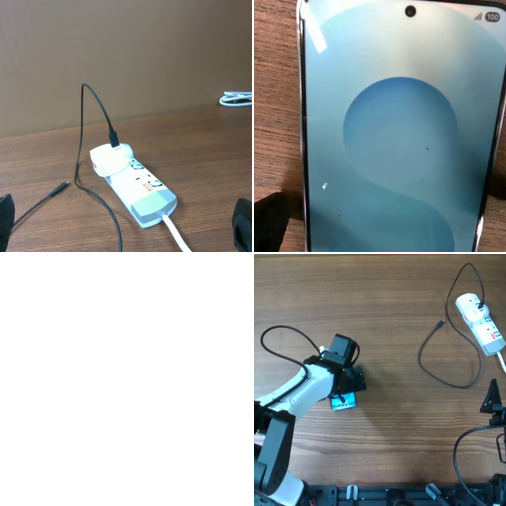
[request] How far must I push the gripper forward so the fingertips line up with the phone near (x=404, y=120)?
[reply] 7 millimeters
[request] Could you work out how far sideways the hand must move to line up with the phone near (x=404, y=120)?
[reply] Right by 1 millimeter
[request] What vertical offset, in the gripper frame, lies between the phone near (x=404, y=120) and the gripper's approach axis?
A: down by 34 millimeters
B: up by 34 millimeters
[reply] B: up by 34 millimeters
